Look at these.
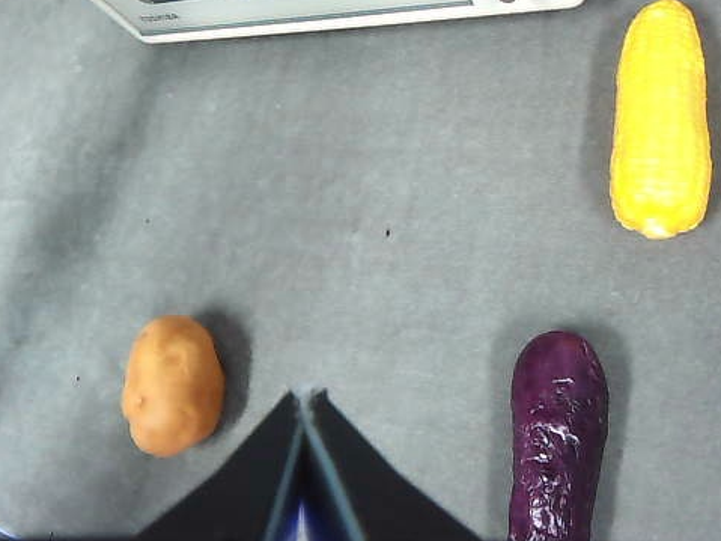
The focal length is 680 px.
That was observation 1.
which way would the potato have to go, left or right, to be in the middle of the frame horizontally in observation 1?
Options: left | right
right
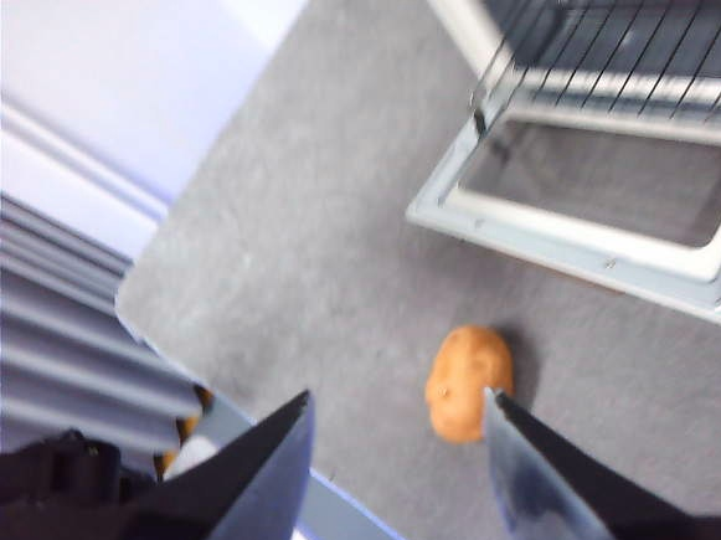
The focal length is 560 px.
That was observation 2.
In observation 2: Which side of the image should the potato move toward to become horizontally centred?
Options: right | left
left
